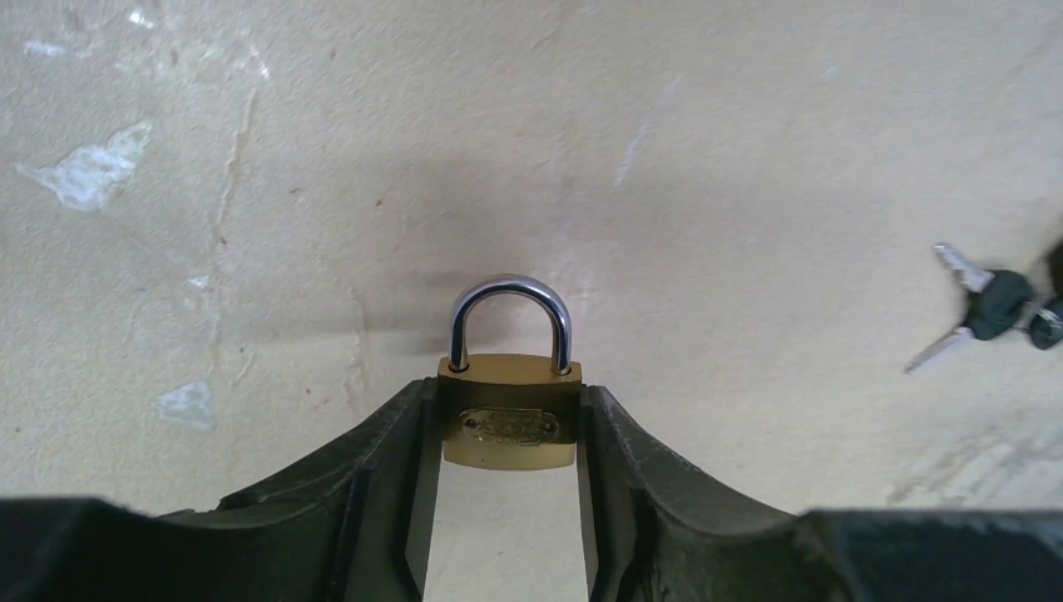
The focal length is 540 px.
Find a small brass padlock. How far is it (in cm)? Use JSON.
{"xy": [507, 391], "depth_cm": 13.3}
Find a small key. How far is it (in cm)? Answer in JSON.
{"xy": [998, 287], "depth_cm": 22.0}
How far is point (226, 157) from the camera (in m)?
0.14
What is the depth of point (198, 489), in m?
0.17
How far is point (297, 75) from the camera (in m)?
0.13
